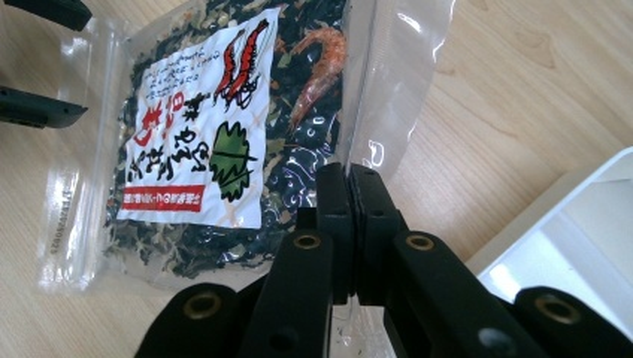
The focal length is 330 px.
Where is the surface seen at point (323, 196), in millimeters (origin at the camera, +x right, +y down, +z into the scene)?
(2, 4, 91)

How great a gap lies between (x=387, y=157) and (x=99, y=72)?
8.69 inches

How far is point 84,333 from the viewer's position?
0.685 feet

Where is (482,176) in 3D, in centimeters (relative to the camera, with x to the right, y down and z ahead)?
(11.8, -0.2, 22.8)

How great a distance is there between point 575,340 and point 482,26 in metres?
0.257

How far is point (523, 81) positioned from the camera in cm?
24.0

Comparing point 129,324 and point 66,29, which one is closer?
point 129,324

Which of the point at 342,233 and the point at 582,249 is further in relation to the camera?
the point at 582,249

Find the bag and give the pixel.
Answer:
(208, 140)

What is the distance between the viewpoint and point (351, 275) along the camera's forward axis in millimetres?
85

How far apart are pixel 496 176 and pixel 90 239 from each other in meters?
0.284

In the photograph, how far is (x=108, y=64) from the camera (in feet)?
0.786

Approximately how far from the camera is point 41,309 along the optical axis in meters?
0.211

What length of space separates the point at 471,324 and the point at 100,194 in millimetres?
246

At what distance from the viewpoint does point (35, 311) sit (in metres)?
0.211

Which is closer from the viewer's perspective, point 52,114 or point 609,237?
point 52,114

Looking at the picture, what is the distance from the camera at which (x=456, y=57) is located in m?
0.242

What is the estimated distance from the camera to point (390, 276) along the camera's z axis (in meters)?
0.077
